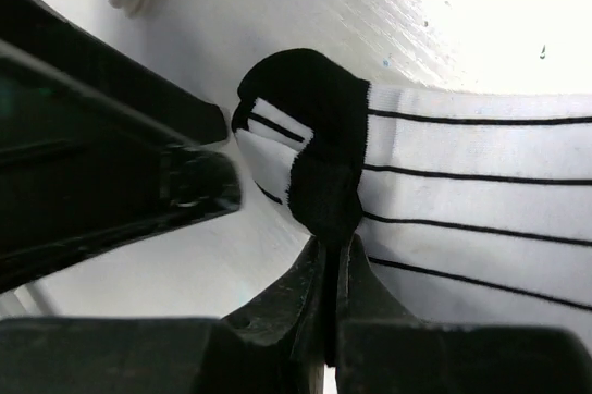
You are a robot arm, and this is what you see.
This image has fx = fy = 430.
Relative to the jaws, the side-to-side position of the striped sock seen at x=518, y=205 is 5.5 centimetres to the right.
